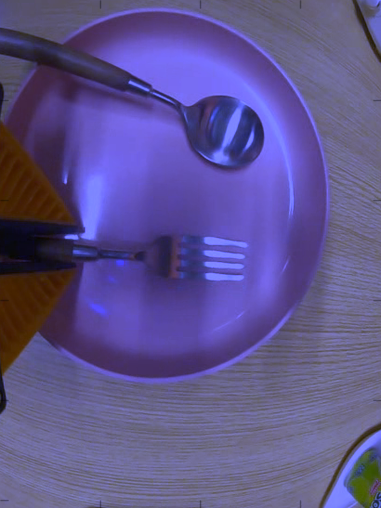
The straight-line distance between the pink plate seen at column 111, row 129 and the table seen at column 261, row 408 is 9 inches.
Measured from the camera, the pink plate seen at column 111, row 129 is 6 inches away.
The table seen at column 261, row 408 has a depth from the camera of 8 inches.
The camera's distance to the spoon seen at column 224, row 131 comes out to 7 inches.
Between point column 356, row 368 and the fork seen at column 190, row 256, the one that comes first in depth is the fork seen at column 190, row 256.
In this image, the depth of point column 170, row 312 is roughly 7 inches.
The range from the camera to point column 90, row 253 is 6 inches.
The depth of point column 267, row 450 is 8 inches.
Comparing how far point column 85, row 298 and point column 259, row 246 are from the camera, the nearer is point column 85, row 298.
